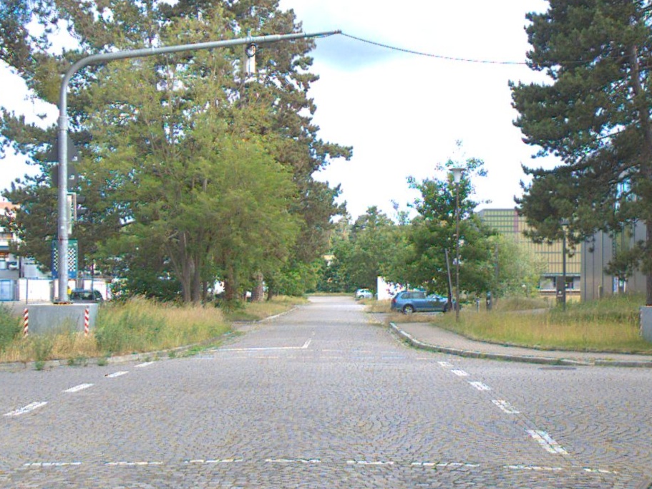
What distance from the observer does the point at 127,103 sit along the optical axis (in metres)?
58.6

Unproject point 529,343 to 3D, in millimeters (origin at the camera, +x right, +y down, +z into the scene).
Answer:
(5223, 2408, 29476)

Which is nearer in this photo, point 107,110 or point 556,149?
point 556,149

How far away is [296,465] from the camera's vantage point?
979 centimetres

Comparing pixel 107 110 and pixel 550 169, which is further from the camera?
pixel 107 110

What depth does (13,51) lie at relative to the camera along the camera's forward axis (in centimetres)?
2907

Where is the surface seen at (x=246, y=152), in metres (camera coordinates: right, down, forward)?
(-3.72, -4.08, 54.31)

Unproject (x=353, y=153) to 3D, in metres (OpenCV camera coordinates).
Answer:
(1.67, -5.24, 70.32)

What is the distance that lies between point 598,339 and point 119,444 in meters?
18.9

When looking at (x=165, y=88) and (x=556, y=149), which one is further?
(x=165, y=88)

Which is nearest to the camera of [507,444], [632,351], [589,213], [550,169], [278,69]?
[507,444]

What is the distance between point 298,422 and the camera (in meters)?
12.8

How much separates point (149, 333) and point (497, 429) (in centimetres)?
1628

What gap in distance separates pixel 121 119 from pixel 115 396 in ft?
136

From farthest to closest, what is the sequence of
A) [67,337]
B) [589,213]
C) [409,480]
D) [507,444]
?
[589,213], [67,337], [507,444], [409,480]

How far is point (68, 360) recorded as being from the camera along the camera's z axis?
23336 millimetres

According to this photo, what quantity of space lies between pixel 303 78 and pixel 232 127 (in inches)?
419

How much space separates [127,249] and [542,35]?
22985 millimetres

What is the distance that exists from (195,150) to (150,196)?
317 cm

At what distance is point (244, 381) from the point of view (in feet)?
60.8

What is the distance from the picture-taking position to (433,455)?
10551 millimetres

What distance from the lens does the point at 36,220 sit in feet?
201

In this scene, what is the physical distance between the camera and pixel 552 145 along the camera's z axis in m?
42.5
